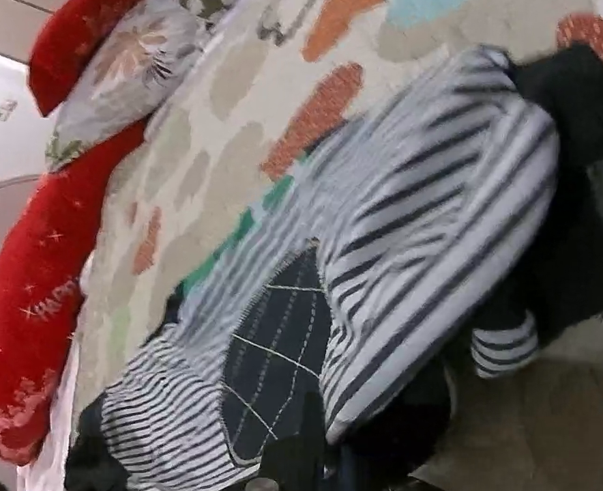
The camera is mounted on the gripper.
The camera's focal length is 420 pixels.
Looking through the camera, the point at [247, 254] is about 21.8 cm away.
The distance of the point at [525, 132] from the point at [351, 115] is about 13.6 cm.
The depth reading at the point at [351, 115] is 21.1 cm.
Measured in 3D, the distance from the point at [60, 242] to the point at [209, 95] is 53.4 cm.
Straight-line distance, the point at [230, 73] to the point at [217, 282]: 29.1 cm.
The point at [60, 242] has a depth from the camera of 78.3 cm.
